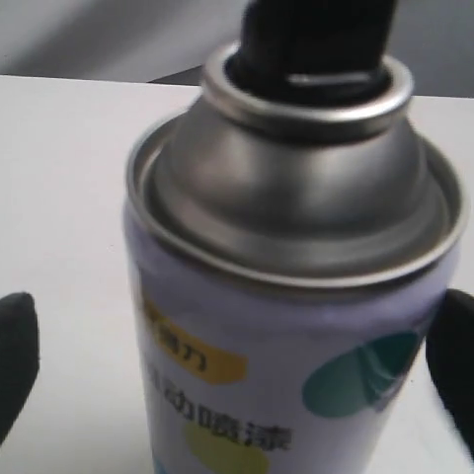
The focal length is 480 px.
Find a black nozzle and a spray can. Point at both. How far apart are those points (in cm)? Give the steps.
Black nozzle: at (308, 51), depth ≈ 6.7 cm
Spray can: at (295, 221), depth ≈ 6.8 cm
Difference across the image ≈ 2.3 cm
Depth difference = 6.8 - 6.7 = 0.1 cm
Straight-line distance = sqrt(difference across the image^2 + depth difference^2) = sqrt(2.3^2 + 0.1^2) = 2.3 cm
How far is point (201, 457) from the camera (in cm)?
9.7
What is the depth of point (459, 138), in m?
0.362
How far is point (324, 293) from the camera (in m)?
0.067
